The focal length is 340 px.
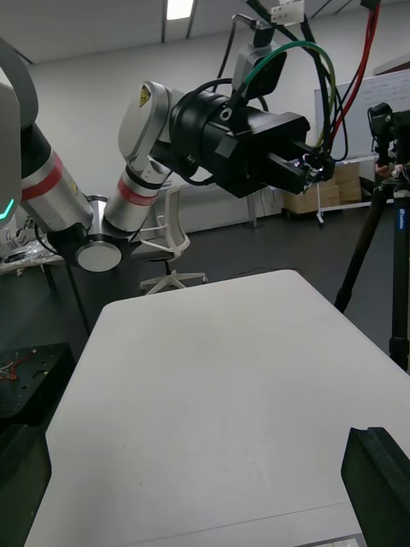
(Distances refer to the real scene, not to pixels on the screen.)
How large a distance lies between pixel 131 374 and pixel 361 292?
2354 mm

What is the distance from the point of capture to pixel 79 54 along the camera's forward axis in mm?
4425

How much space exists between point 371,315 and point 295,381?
190.2 cm

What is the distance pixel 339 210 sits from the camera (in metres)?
5.22

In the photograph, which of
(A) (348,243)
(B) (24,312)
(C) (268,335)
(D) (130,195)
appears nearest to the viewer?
(D) (130,195)

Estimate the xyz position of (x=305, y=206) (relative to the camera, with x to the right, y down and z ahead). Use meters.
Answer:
(1.514, -0.981, 4.833)

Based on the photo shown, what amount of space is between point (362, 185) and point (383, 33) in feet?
6.75

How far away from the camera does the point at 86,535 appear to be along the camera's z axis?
45.9cm

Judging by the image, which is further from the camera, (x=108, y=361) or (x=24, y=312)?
(x=24, y=312)

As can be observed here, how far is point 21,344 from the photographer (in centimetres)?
274.0

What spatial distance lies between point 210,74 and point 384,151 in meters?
4.41

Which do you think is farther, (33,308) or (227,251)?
(227,251)

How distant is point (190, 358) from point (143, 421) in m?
0.22

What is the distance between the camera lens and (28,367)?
2.00 m

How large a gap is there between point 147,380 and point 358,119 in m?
4.38

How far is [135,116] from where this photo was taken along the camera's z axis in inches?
17.66

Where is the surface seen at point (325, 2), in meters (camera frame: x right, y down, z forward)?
(1.607, -3.510, 4.279)

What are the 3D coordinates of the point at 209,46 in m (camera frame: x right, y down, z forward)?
(0.130, -3.135, 4.572)

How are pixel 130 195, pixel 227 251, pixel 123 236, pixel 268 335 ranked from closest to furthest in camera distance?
pixel 130 195 → pixel 123 236 → pixel 268 335 → pixel 227 251

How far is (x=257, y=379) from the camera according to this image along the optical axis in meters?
0.71

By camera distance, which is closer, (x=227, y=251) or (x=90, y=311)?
(x=90, y=311)

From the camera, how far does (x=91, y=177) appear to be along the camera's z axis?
4.87 meters

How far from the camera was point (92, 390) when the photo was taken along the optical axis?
77.8 cm
